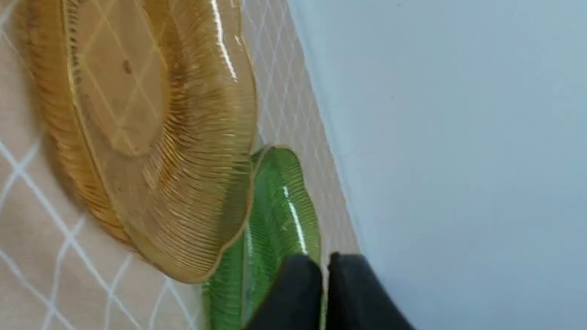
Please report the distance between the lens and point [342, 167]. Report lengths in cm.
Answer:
~106.1 centimetres.
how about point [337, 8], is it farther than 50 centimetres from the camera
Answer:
Yep.
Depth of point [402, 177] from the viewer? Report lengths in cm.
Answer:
~106.7 centimetres.
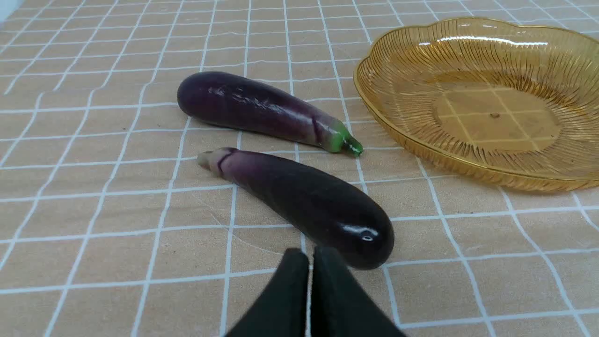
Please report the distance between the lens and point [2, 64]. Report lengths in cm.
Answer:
~47.1 centimetres.
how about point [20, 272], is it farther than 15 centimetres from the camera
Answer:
Yep.
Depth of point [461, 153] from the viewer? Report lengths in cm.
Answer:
~33.9 centimetres.
